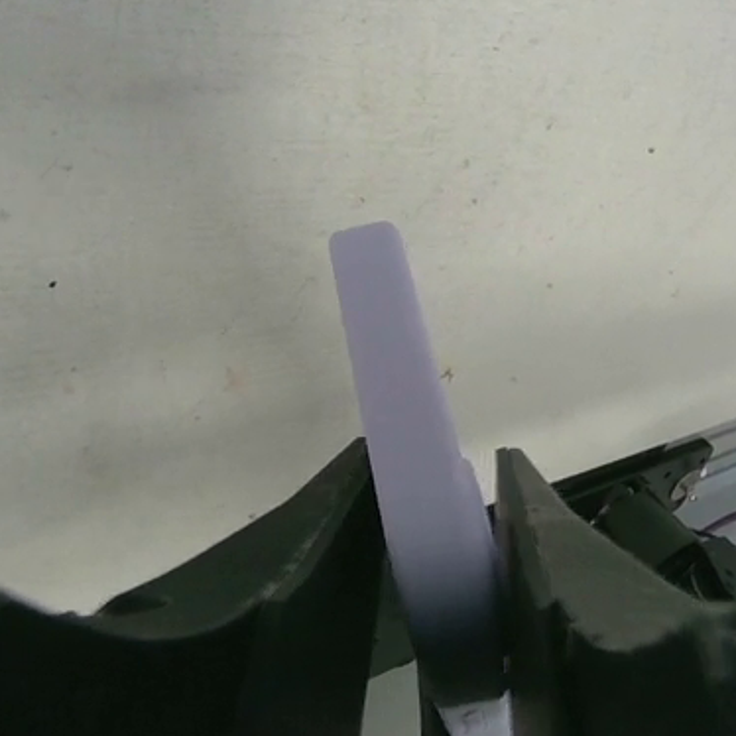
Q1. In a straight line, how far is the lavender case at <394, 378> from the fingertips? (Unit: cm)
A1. 3.9cm

